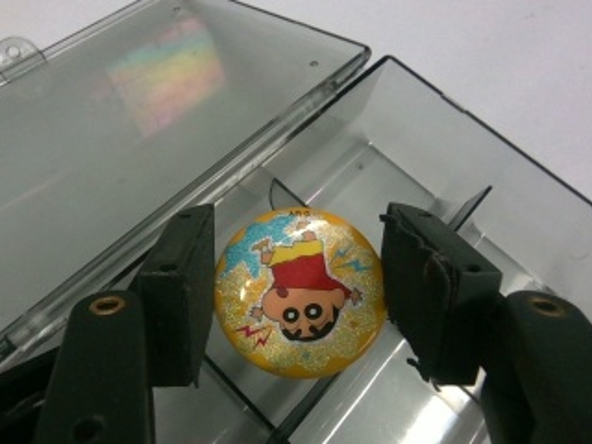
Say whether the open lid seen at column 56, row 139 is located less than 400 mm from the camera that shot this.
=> Yes
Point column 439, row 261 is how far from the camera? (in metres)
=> Point column 439, row 261 lies at roughly 0.073 m from the camera.
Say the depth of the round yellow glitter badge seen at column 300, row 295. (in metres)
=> Measured from the camera, the round yellow glitter badge seen at column 300, row 295 is 0.090 m away.
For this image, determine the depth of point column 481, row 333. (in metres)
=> From the viewpoint of this photo, point column 481, row 333 is 0.073 m away.
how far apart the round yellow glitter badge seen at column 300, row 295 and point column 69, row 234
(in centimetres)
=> The distance of the round yellow glitter badge seen at column 300, row 295 from point column 69, row 234 is about 10.7 cm.
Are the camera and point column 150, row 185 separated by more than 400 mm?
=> No
